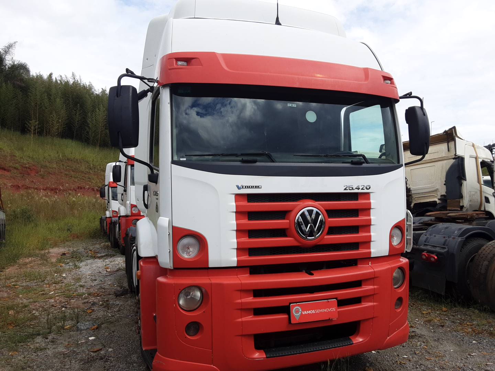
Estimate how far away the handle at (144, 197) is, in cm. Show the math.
Opposite edges: (145, 184), (145, 208)
Physical size ≈ 25.1 cm
Size in the image = 208 - 184 = 24 px
Focal length ≈ 400 px
Distance from the camera = focal length · physical size / size in the image = 400 · 25.1 / 24 = 418.3 cm
